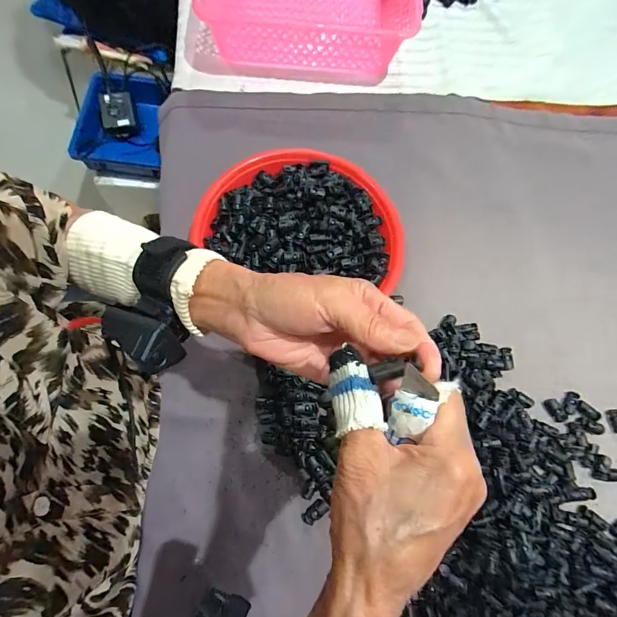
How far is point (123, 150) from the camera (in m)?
0.798
